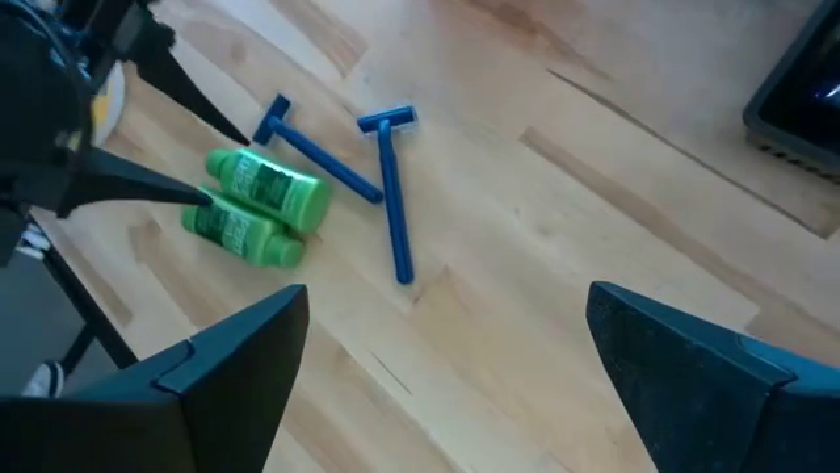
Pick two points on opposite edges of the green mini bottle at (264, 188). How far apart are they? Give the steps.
Real size ~ 3.3 cm
Edge pixels: (257, 208), (275, 163)
Size in the image = sqrt((275 - 257)**2 + (208 - 163)**2) = 48 px
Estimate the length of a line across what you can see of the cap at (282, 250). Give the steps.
Real size ~ 2.5 cm
Edge pixels: (265, 248), (303, 254)
Size in the image = sqrt((303 - 265)**2 + (254 - 248)**2) = 38 px
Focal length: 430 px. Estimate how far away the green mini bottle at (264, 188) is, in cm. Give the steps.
Depth = focal length * real size / size in the image = 430 * 3.3 / 48 = 29.6 cm
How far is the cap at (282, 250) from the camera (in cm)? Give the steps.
Depth = focal length * real size / size in the image = 430 * 2.5 / 38 = 28.3 cm
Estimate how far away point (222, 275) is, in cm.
33.2
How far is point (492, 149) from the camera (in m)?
0.27
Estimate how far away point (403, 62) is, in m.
0.29
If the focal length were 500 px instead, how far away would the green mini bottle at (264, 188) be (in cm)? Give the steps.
Depth = focal length * real size / size in the image = 500 * 3.3 / 48 = 34.4 cm
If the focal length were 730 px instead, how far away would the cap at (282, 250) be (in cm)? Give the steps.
Depth = focal length * real size / size in the image = 730 * 2.5 / 38 = 48.0 cm
